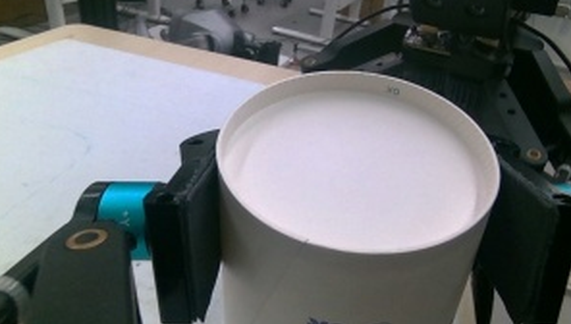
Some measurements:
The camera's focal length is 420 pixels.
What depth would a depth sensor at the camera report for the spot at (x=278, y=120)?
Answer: Somewhere near 3.7 in.
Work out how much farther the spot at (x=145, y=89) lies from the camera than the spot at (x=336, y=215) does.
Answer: I'd say 15.5 in.
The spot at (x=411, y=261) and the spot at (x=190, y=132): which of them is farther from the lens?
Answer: The spot at (x=190, y=132).
